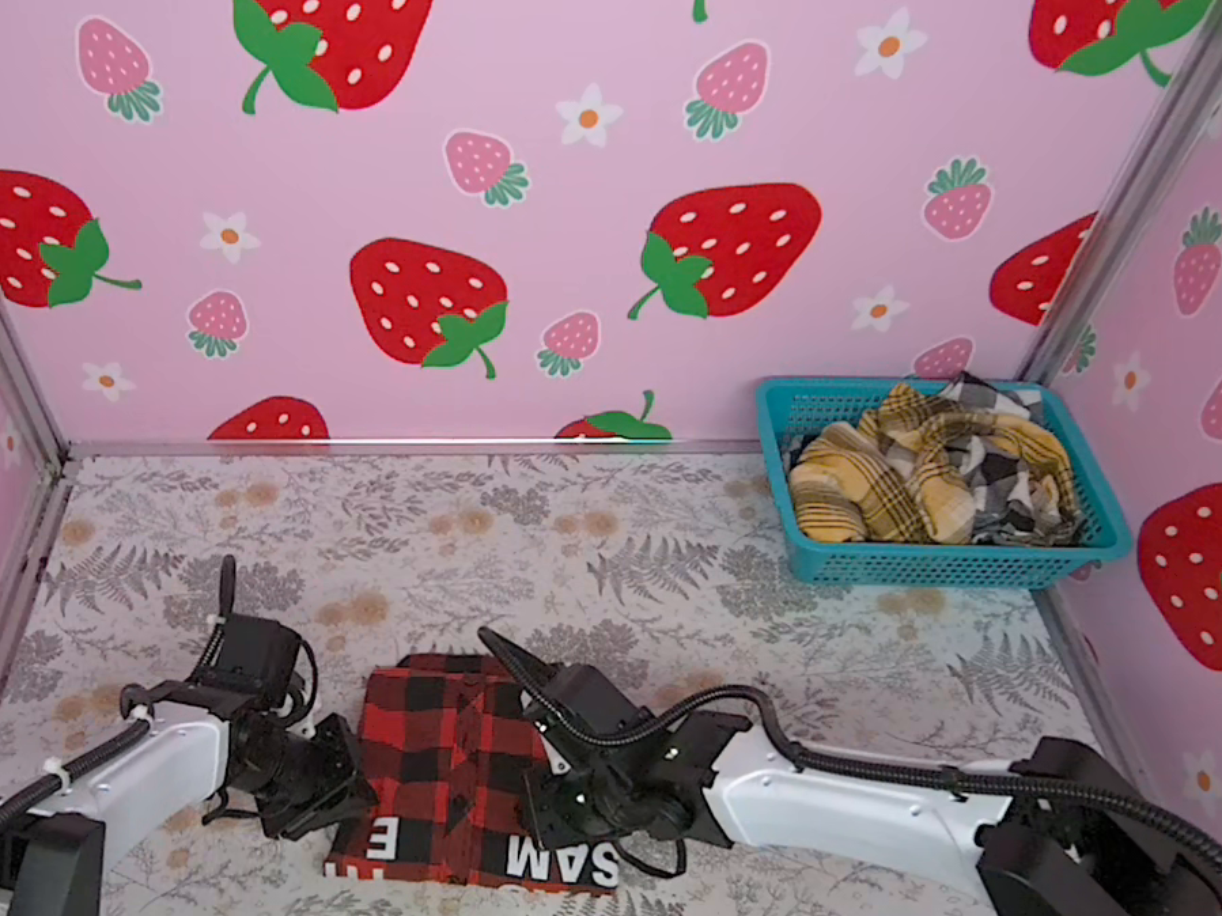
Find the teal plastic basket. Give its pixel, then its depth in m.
(881, 484), 1.058 m
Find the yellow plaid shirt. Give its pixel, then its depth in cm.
(893, 476), 105.9 cm
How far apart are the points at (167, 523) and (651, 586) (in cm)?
56.2
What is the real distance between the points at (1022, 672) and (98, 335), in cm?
107.6
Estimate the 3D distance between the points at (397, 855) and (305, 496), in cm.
48.0
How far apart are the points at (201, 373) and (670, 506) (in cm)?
58.0
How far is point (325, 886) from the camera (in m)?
0.881
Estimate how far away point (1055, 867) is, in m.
0.458
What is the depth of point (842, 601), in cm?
109.4
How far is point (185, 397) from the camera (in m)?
1.213
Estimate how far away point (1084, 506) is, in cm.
106.7
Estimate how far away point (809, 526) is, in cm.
102.7
